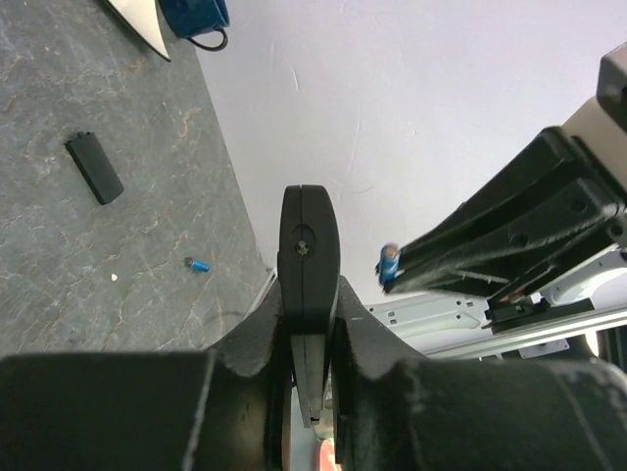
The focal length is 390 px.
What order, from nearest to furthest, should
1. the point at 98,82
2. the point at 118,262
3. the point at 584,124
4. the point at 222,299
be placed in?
1. the point at 584,124
2. the point at 118,262
3. the point at 98,82
4. the point at 222,299

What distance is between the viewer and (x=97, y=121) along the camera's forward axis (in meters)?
0.35

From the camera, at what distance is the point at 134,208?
1.227 feet

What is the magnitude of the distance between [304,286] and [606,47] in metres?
0.92

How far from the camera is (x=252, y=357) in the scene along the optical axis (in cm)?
7.4

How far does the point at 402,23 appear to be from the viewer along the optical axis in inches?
28.73

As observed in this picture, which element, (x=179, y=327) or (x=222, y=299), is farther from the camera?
(x=222, y=299)

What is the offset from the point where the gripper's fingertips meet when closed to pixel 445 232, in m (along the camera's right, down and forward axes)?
(0.078, -0.022, 0.081)

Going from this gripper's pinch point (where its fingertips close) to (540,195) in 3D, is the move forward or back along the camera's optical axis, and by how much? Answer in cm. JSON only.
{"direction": "forward", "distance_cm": 6.8}

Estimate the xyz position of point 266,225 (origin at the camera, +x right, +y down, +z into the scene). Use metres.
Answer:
(-0.111, -0.024, 0.813)

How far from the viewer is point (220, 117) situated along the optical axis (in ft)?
2.51

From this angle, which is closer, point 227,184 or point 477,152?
point 227,184

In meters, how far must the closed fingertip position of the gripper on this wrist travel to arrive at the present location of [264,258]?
0.68

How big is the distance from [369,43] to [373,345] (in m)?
0.77

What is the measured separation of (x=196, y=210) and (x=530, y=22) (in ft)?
2.31

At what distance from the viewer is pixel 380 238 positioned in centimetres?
82.1

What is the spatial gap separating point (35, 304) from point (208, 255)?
0.29 m

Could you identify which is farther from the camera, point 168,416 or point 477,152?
point 477,152

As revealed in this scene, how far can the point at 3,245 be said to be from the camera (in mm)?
226

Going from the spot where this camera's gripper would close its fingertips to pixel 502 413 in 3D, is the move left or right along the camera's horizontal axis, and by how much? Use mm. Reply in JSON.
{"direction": "right", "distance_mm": 17}

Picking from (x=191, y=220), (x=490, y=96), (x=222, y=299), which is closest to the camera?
(x=191, y=220)

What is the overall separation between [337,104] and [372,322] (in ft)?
2.37

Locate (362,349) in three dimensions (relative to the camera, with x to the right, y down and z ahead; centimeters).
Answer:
(0.9, 2.3, 7.9)

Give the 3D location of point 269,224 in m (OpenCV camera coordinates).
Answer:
(-0.105, -0.026, 0.812)

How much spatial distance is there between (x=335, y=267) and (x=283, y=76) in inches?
29.25

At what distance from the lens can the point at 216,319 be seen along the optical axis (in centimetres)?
49.1

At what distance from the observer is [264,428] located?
6.3 cm
